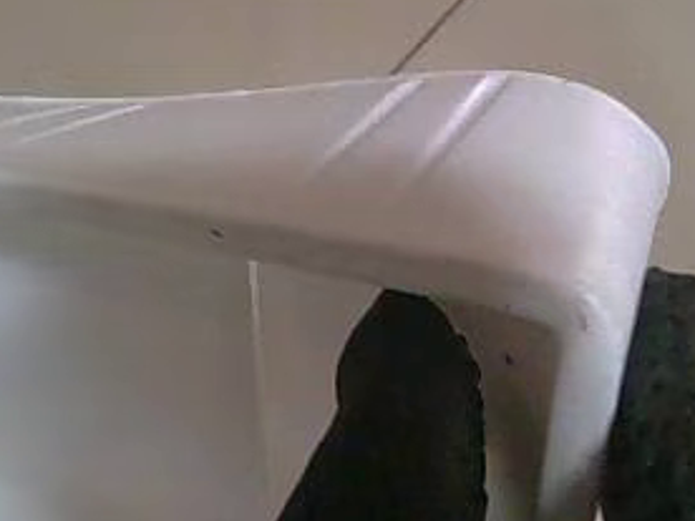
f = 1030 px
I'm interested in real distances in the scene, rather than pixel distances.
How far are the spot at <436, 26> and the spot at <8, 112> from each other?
They're about 0.457 m apart.
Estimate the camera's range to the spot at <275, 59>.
Approximately 0.603 m.
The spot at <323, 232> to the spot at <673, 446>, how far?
Estimated: 0.033 m.
